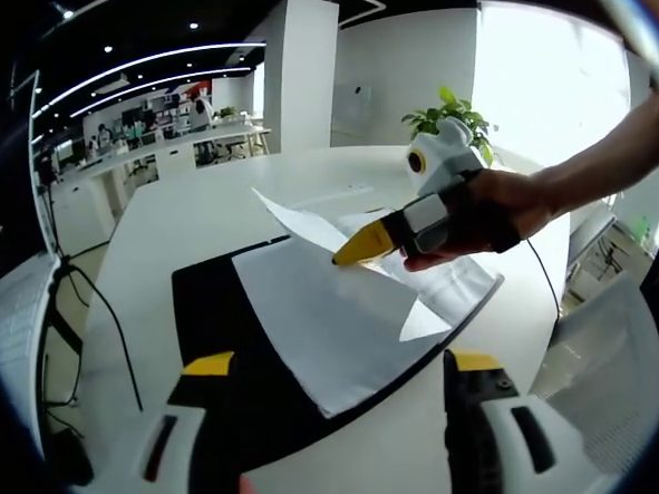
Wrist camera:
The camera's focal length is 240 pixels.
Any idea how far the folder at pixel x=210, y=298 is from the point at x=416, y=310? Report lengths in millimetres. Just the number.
282
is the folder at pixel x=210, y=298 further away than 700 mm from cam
nope
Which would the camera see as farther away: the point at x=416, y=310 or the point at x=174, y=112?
point at x=174, y=112
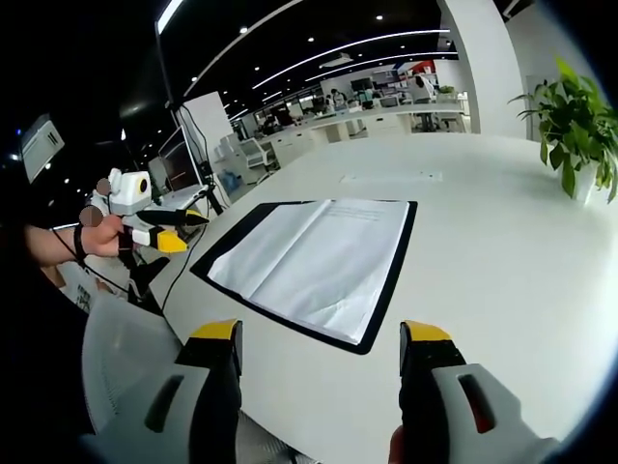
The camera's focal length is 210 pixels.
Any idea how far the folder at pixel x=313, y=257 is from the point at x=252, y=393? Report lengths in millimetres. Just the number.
230
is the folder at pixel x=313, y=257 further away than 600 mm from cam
nope
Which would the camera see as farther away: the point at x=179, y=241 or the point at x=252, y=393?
point at x=179, y=241
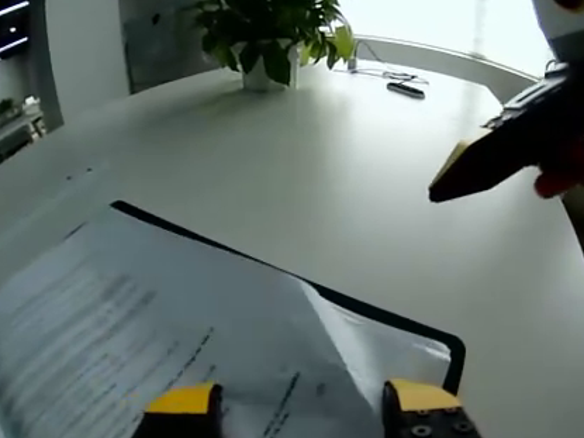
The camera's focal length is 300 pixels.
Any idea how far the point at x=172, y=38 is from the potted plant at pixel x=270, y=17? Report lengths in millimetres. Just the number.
2665
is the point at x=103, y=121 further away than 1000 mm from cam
nope
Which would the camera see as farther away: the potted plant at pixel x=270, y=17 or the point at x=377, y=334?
potted plant at pixel x=270, y=17
